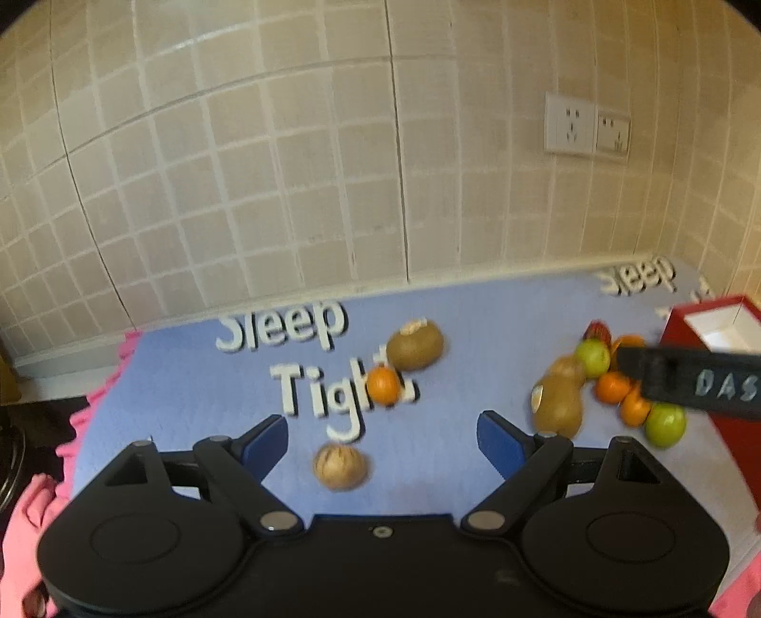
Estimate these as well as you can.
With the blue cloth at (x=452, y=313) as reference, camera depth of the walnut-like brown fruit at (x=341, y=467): closer.
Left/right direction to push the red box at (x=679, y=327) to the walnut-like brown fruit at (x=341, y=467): left.
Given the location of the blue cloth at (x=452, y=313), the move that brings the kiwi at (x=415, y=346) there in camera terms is 0.06 meters right, 0.04 meters up and 0.08 meters forward.
